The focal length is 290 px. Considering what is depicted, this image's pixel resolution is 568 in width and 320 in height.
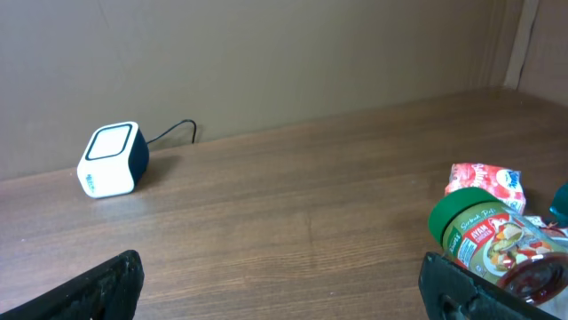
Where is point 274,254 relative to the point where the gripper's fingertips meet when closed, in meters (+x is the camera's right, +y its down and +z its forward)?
(-0.007, 0.072, 0.227)

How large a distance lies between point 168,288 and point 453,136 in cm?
47.0

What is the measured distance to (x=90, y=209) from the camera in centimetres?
47.0

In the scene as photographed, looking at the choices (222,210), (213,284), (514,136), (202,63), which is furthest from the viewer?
(202,63)

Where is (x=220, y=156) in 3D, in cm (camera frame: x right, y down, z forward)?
(-11.6, -0.6, 55.4)

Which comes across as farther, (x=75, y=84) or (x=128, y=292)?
(x=75, y=84)

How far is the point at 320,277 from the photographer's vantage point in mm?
286

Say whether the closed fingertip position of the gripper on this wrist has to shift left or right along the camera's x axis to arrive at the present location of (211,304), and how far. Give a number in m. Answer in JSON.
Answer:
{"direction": "left", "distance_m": 0.068}

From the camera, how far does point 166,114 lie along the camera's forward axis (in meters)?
0.602

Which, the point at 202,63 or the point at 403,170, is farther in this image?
the point at 202,63

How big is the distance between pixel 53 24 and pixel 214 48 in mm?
282

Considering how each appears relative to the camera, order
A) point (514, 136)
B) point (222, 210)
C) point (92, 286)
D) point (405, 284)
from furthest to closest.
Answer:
point (514, 136) → point (222, 210) → point (405, 284) → point (92, 286)

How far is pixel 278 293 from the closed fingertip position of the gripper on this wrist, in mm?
208

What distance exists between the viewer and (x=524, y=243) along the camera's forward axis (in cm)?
20.0

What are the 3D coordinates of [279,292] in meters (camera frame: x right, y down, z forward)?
(-0.002, 0.129, 0.280)

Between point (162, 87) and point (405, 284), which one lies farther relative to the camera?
point (162, 87)

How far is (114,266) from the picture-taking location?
0.261ft

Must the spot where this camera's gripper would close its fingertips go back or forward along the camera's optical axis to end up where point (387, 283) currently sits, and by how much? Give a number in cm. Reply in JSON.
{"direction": "forward", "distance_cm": 17.4}

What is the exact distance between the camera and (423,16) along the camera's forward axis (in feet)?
1.781

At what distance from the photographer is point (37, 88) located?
1.831ft

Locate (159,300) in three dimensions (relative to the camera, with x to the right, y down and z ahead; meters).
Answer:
(-0.126, 0.146, 0.297)

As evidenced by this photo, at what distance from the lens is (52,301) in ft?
0.199

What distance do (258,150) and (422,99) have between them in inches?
14.69

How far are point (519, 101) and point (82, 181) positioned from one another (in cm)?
79.4

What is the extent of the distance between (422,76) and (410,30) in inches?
3.95

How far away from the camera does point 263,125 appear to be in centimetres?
62.9

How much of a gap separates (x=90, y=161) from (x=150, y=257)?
0.234m
